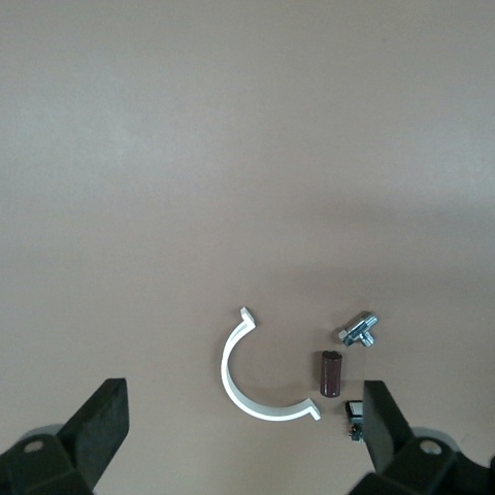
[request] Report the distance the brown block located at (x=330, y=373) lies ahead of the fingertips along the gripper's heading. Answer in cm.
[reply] 39.9 centimetres
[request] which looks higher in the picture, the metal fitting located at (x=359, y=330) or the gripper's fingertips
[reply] The metal fitting located at (x=359, y=330)
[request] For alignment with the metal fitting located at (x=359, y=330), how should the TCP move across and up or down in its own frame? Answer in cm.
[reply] Right: 13.6 centimetres and down: 8.5 centimetres
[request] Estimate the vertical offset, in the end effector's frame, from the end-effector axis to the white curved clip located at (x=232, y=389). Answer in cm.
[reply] Down: 17.3 centimetres
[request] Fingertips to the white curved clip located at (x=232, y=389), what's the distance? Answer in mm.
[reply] 439 millimetres
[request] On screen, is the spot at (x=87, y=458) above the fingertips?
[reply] No
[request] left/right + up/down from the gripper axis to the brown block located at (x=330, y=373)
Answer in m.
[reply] Right: 0.096 metres and down: 0.149 metres
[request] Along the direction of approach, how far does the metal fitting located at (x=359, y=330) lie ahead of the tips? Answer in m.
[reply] 0.399 metres
